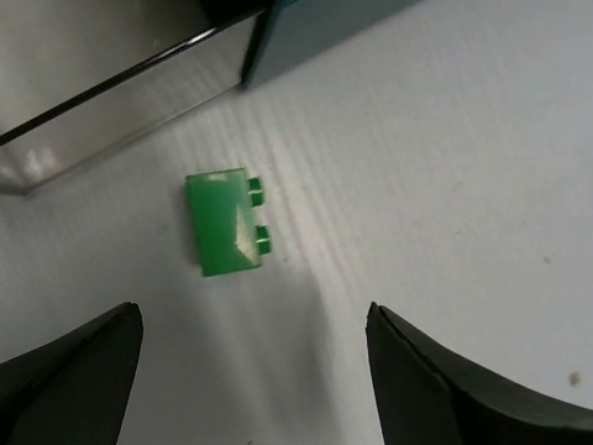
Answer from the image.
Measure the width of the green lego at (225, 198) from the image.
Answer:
approx. 1.9 cm
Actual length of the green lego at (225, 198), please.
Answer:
approx. 3.1 cm
